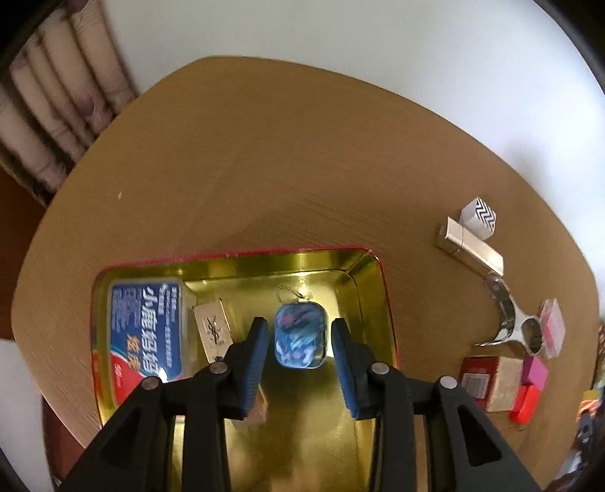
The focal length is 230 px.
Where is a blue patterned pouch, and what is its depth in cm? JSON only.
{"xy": [301, 343], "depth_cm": 11.1}
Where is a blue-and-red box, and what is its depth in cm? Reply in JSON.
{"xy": [146, 333], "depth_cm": 11.6}
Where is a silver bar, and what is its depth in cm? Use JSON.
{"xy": [471, 252], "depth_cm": 17.6}
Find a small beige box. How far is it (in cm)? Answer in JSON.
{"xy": [214, 329], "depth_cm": 13.8}
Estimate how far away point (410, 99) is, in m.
0.28
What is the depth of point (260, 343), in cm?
9.7
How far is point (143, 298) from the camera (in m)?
0.12
